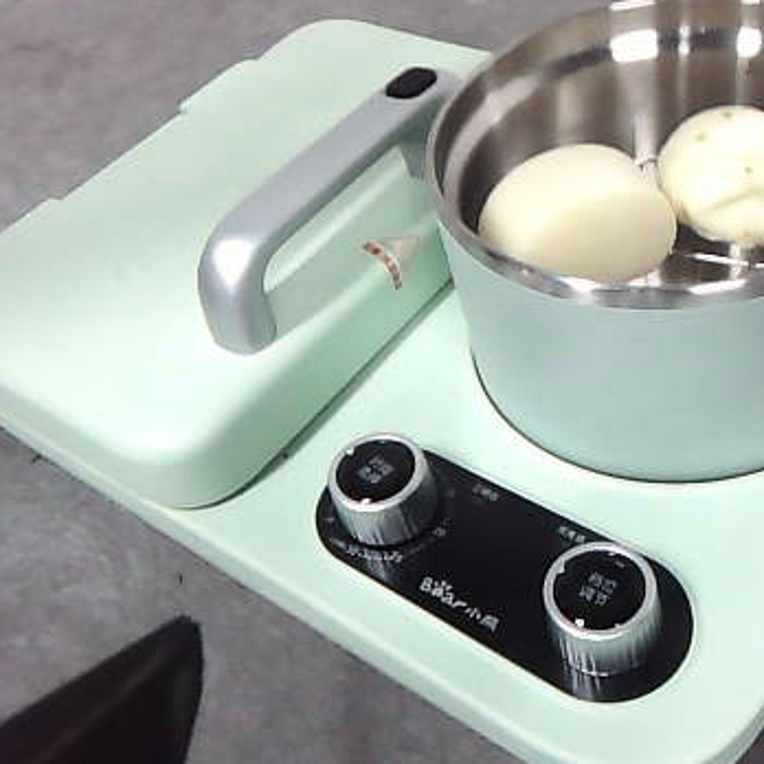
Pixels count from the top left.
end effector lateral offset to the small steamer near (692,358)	Right 2.2 inches
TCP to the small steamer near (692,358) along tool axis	6.3 inches
